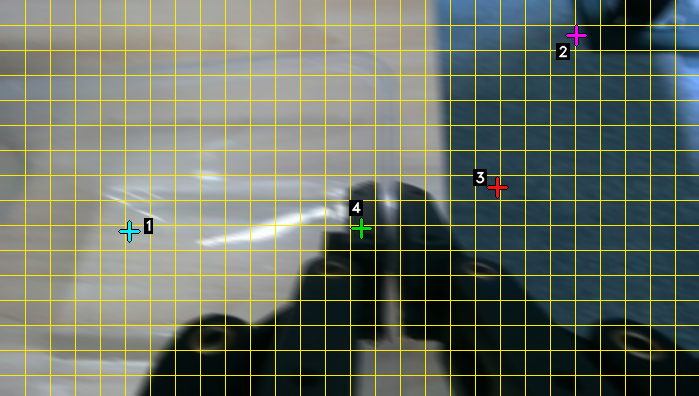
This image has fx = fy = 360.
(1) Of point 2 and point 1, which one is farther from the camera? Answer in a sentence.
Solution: I'd go with point 2.
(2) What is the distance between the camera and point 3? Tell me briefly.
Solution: Somewhere near 0.866 m.
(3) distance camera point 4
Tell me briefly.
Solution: Estimated at 0.085 m.
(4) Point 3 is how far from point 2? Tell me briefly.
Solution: Best guess: 0.580 m.
